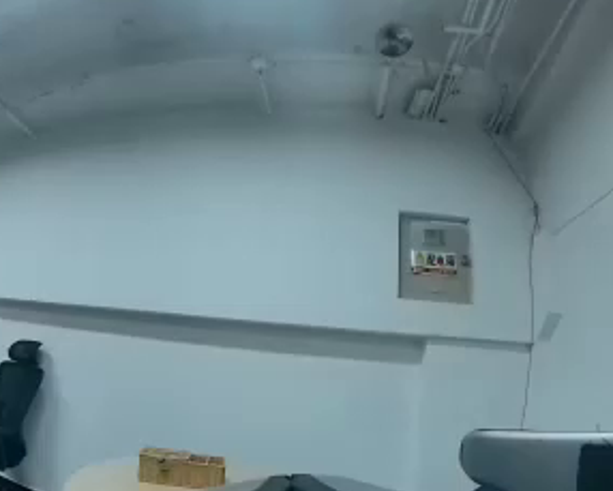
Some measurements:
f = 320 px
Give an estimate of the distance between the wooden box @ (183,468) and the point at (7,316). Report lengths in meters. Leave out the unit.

2.1

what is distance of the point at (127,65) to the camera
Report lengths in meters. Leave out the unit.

2.0

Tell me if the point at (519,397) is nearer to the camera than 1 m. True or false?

false

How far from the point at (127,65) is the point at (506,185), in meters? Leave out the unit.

2.7

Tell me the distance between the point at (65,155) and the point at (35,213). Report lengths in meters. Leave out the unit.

0.5

